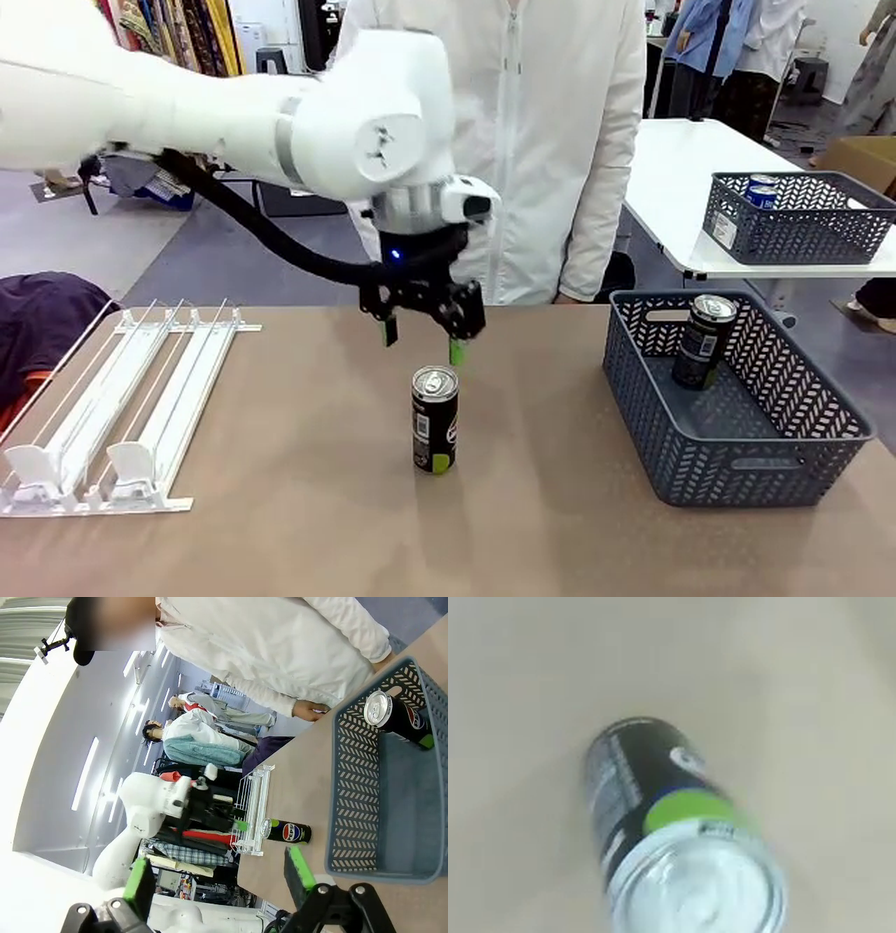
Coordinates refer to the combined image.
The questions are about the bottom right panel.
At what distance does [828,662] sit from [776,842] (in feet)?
0.333

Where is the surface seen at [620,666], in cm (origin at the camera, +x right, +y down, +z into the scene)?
(-2.4, -4.6, 29.6)

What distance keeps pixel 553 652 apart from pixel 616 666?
0.099 feet

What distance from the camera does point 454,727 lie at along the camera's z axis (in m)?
0.290

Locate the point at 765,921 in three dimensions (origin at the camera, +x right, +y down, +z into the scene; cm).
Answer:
(3.0, 5.0, 19.8)

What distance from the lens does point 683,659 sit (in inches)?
11.83

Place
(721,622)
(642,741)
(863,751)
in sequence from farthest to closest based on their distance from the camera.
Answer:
(863,751)
(721,622)
(642,741)

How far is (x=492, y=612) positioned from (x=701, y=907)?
16.6 centimetres

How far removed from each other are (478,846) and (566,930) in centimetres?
6.9

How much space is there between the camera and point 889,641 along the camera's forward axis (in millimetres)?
318

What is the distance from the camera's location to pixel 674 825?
0.190m

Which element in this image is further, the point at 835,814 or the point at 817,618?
the point at 835,814

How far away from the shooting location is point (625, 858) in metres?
0.193

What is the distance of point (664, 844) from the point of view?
0.614 ft

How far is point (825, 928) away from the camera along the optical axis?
0.374m

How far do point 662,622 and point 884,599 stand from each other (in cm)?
11.7

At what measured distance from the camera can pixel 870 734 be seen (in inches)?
13.14

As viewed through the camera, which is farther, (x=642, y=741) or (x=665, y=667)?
(x=665, y=667)

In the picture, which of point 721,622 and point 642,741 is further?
point 721,622

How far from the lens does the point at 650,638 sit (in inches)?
11.58

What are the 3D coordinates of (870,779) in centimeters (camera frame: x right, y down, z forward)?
(11.1, 0.8, 34.4)

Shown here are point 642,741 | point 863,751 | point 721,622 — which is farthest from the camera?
point 863,751

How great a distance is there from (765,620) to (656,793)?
129mm
